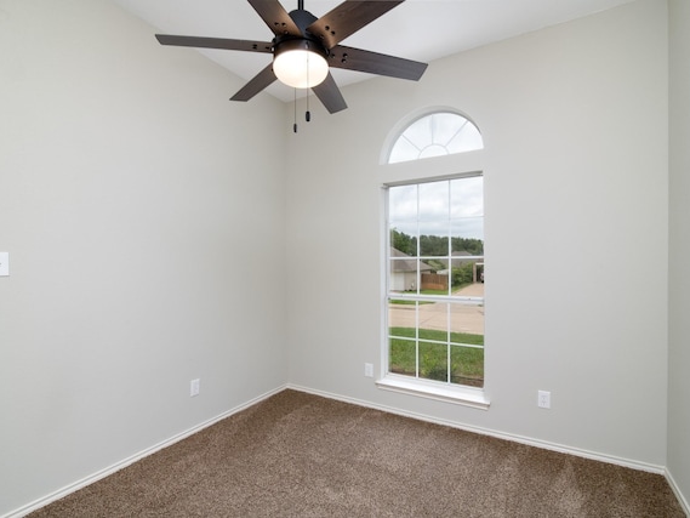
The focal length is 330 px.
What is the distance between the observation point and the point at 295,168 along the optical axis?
336cm

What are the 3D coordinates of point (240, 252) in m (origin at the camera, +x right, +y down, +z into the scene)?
(-0.91, -0.05, 2.88)

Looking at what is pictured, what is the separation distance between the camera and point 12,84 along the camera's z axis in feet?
5.25

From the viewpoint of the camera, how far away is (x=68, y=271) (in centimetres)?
181

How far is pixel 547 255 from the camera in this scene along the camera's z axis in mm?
2313

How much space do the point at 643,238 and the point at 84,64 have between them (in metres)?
3.42

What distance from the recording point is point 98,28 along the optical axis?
1920 mm

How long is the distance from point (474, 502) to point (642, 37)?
285 cm

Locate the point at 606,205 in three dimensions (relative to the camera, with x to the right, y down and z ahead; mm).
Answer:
(1637, -335, 2154)

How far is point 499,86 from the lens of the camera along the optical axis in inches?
96.4

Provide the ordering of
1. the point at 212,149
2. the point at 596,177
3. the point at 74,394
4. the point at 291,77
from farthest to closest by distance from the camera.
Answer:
the point at 212,149, the point at 596,177, the point at 74,394, the point at 291,77

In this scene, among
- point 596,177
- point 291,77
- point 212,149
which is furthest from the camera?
point 212,149

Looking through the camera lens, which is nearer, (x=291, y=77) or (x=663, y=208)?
(x=291, y=77)

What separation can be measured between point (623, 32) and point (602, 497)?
270 centimetres

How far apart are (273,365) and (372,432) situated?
3.89 feet

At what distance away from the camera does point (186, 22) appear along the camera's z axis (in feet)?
7.17

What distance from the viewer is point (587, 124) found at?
86.6 inches

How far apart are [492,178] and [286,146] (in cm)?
199

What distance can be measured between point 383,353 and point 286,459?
1.18 metres

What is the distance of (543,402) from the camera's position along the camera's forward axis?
2.31 metres

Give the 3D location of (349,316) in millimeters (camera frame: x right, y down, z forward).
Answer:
(39, 519, 3062)

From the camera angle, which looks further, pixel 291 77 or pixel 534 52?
pixel 534 52

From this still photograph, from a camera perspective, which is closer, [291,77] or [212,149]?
[291,77]
